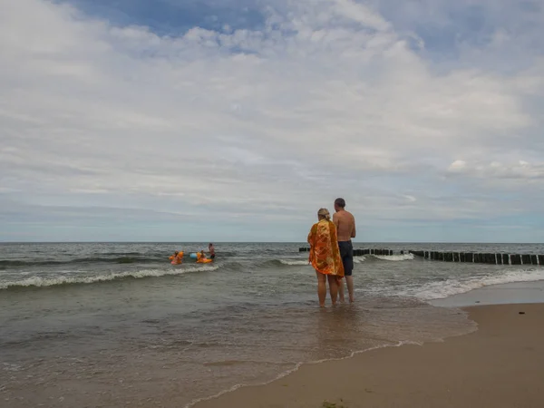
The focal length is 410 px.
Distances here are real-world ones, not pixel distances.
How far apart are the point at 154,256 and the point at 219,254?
31.0ft

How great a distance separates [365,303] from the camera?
25.0 feet

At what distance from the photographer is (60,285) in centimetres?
1114

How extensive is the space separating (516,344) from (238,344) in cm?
290

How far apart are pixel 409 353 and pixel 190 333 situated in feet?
8.67

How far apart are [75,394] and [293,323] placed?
3202mm

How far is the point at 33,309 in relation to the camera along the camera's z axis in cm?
725

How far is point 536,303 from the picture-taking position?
7.68 m

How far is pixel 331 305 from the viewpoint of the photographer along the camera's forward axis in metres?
7.46

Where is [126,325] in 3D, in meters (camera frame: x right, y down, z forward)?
(-2.01, 1.68, 5.69)

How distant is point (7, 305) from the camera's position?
25.9 feet

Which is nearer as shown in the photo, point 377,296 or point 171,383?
point 171,383

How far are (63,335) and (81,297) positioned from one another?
153 inches

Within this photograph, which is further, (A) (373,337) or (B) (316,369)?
(A) (373,337)

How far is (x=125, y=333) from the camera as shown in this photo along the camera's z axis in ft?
17.1

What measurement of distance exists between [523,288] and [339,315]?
699 centimetres

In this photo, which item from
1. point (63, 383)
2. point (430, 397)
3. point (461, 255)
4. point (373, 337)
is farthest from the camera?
point (461, 255)

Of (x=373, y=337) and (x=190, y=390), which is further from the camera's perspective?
(x=373, y=337)

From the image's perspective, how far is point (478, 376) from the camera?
3.14 m

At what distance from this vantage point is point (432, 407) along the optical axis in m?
2.54

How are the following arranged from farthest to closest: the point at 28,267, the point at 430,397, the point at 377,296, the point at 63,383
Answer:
the point at 28,267 > the point at 377,296 > the point at 63,383 > the point at 430,397

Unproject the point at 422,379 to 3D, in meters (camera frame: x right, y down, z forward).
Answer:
(1.13, 1.31, 3.09)

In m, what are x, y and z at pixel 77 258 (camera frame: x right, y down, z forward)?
(-13.02, 3.67, 27.64)
